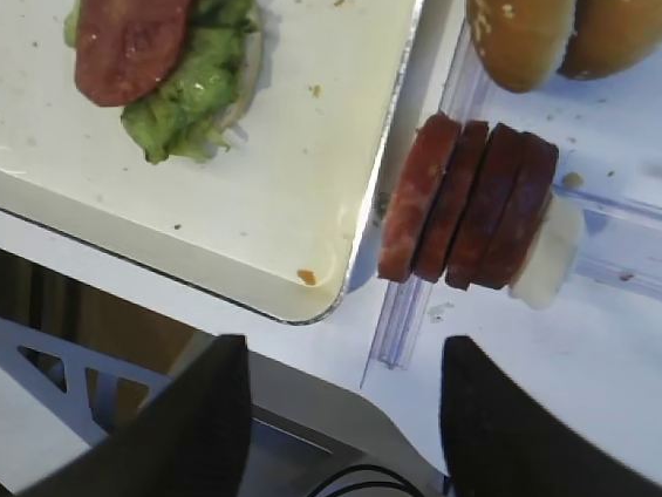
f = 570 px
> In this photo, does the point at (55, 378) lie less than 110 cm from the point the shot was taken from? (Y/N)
Y
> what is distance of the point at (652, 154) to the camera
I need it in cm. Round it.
22 cm
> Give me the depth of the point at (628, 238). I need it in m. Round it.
0.23 m
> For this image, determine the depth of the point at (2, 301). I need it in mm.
1411 mm
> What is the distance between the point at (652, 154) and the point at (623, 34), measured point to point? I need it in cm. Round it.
8 cm
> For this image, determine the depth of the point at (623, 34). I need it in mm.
155 mm
